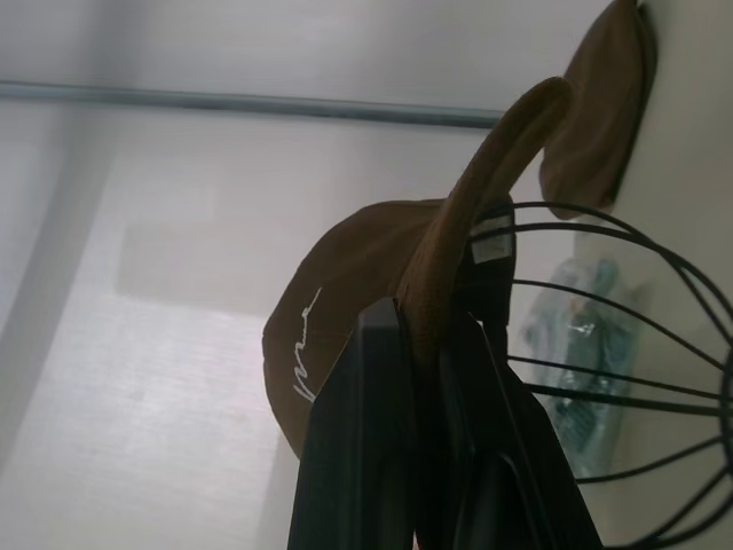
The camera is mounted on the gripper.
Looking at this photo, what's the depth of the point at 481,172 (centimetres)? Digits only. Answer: 8.0
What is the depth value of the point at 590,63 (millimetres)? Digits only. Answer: 482
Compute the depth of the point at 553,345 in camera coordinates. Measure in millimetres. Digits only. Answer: 436
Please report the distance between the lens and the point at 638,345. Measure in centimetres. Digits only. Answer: 38.1
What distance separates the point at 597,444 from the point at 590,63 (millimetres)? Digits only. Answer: 392
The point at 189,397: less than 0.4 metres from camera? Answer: No.
